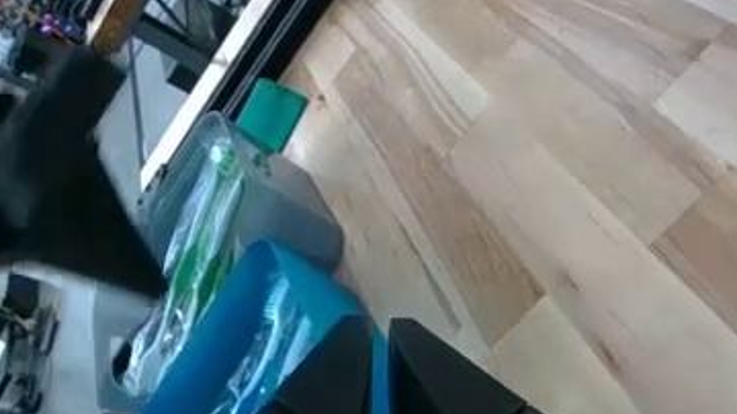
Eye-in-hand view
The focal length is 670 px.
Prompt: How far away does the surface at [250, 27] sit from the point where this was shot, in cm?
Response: 68.9 cm

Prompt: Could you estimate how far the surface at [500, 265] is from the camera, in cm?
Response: 33.4 cm

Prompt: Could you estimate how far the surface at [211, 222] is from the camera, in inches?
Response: 17.8 in

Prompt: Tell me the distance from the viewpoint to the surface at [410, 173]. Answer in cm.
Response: 42.0 cm

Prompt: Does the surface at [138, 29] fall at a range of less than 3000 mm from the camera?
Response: Yes

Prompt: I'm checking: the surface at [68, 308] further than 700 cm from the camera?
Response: No

